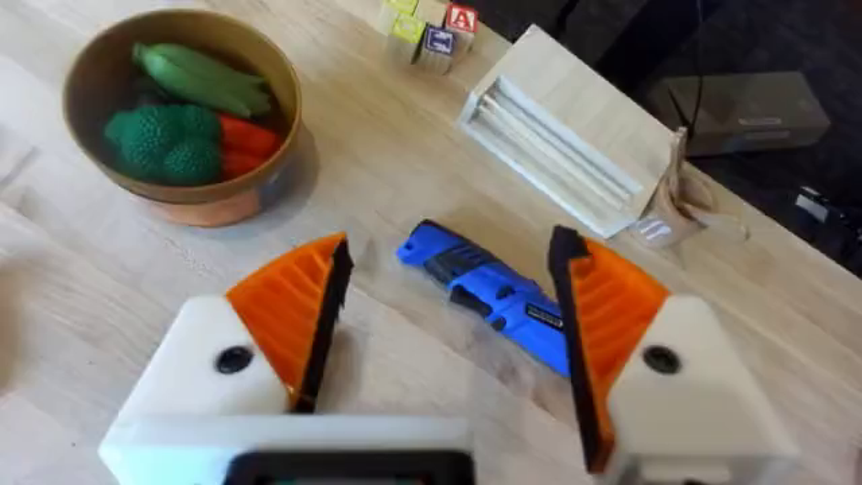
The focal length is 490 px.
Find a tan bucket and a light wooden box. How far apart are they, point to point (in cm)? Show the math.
Tan bucket: pixel (202, 202), depth ≈ 32.9 cm
Light wooden box: pixel (566, 128), depth ≈ 48.2 cm
Gap across the image ≈ 29.5 cm
Depth gap = 48.2 - 32.9 = 15.3 cm
Straight-line distance = √(gap across the image² + depth gap²) = √(29.5² + 15.3²) = 33.2 cm
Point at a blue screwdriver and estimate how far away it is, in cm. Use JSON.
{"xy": [492, 293], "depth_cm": 40.8}
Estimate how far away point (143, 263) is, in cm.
39.4
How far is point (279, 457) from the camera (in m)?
0.091
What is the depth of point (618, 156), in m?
0.484
